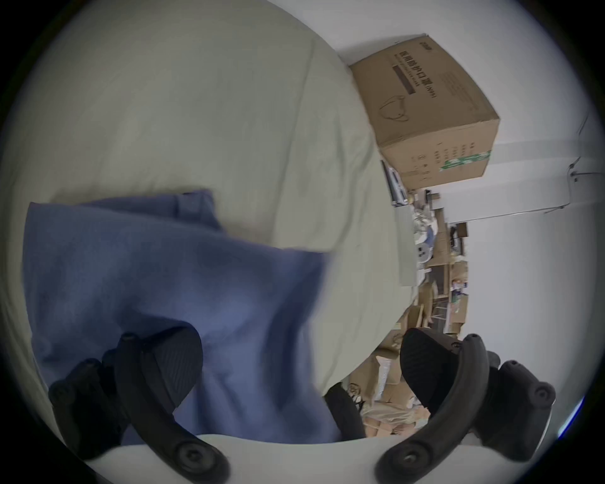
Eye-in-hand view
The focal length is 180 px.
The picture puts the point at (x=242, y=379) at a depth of 5 in.
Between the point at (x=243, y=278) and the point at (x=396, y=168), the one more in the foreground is the point at (x=243, y=278).
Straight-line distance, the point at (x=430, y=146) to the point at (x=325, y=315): 27 in.
